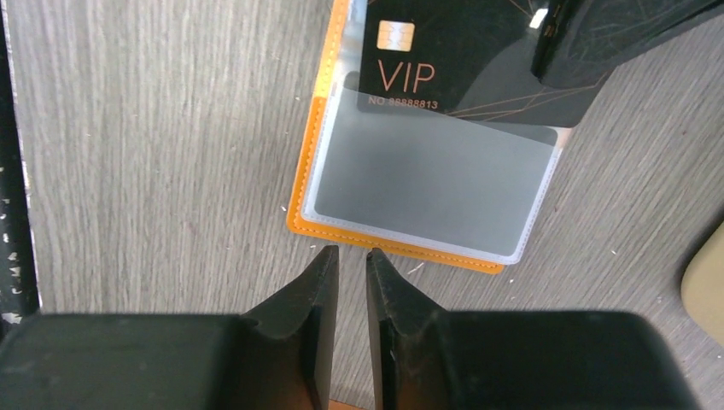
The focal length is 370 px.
Advance the TCP 0.01 m along its approach direction: would it remain short of the card holder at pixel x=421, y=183? (Y/N) Y
On which side, left or right, of the fingers is the card holder? Right for the card holder.
